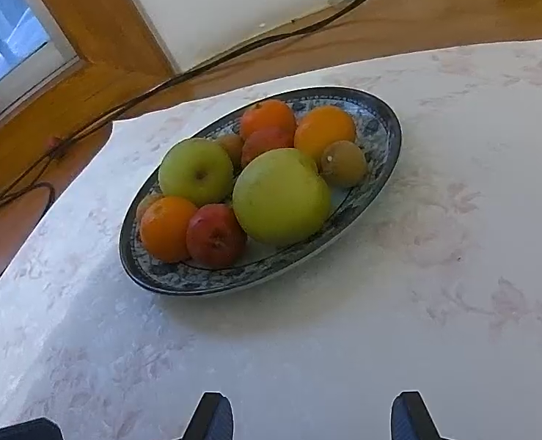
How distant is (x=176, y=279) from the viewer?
231 millimetres

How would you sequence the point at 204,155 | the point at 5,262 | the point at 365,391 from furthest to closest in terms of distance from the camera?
the point at 5,262, the point at 204,155, the point at 365,391

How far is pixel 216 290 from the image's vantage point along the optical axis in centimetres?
20.0

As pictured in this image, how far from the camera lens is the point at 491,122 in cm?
23.2

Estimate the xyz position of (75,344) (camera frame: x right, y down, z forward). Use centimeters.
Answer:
(-11.9, 7.0, 24.7)

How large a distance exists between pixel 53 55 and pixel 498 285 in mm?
692

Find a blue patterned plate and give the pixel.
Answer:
(376, 161)

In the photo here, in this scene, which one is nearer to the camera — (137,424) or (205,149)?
(137,424)

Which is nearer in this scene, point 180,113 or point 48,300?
point 48,300

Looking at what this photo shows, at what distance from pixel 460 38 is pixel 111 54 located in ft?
1.376

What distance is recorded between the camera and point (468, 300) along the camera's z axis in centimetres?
16.1

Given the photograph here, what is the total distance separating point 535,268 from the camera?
6.14 inches

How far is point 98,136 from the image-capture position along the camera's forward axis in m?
0.543

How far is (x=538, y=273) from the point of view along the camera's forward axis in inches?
6.05

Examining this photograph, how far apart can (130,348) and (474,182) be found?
0.194 m

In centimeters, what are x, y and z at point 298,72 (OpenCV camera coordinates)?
(2.3, -14.0, 41.2)

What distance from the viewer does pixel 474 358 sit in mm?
142

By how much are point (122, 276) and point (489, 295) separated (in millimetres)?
211
